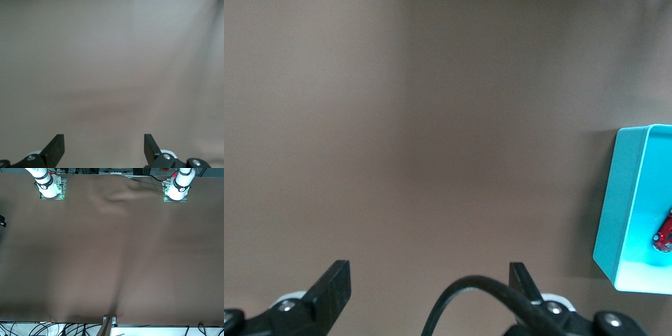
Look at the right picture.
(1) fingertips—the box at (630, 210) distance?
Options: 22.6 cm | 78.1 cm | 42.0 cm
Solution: 42.0 cm
